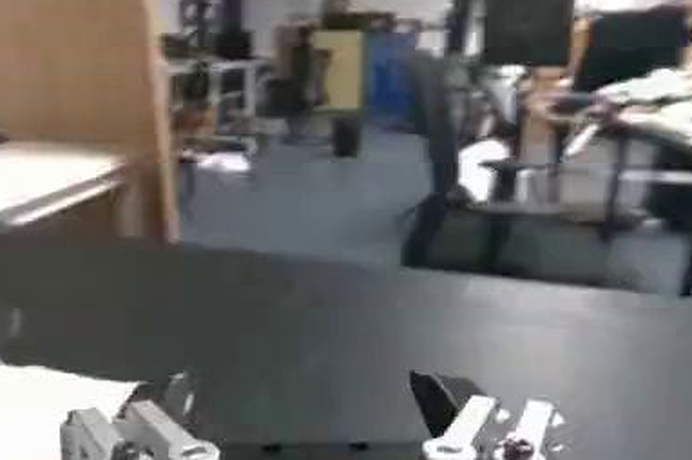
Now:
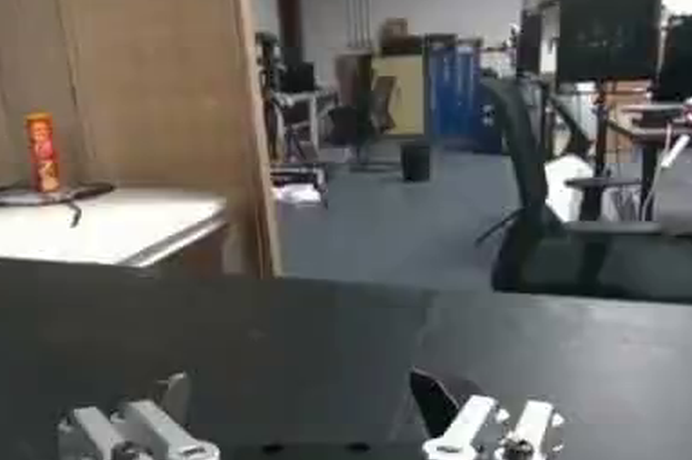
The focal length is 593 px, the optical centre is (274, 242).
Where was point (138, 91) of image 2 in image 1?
[38, 37]
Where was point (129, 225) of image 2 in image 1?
[9, 179]
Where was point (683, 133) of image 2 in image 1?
[591, 121]
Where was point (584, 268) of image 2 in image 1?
[488, 247]
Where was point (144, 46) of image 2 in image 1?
out of view
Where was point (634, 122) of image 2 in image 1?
[549, 109]
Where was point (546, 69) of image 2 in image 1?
[470, 52]
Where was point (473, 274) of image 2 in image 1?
[386, 249]
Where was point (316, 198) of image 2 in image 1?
[245, 168]
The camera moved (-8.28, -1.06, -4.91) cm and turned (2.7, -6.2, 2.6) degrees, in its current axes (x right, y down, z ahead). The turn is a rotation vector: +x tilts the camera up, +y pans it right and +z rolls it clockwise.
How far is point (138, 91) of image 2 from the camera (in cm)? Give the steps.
Same point in image 1: (38, 37)
Lens distortion: small
With the camera's turn undone = (38, 37) rotated by (-2.7, 6.2, -2.6) degrees = (104, 83)
Parallax in x = 104 − 138 = -34 px
Pixels from centre = 104 − 274 = -170 px
Depth = (focal length × move right − pixels from centre × move ahead) / parallax = (593 × (-8.28) − (-170) × (-4.91)) / (-34) = (-4910.04 − 834.7) / (-34) = -5744.74 / (-34) = 169.0 cm
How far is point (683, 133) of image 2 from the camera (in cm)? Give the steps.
Same point in image 1: (591, 121)
Lens distortion: too large to triangulate
Depth ≈ 185.5 cm
